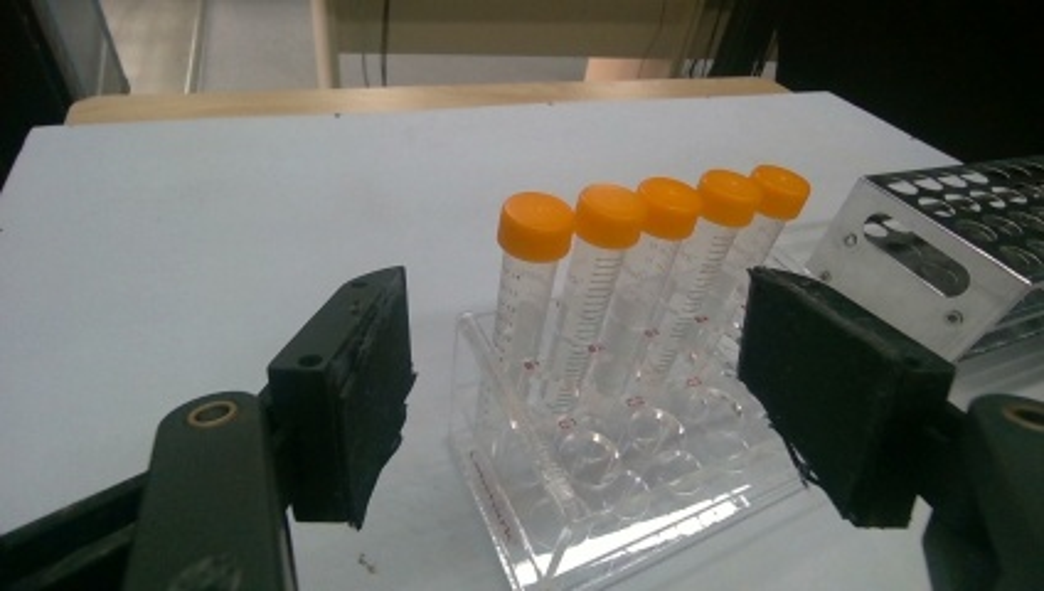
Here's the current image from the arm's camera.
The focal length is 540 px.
Q1. is the orange cap seen at (x=535, y=232) thinner than 1.2 inches across
A1. yes

Q2. Depth of the orange cap seen at (x=535, y=232) from the viewer, in inches?
A2. 5.6

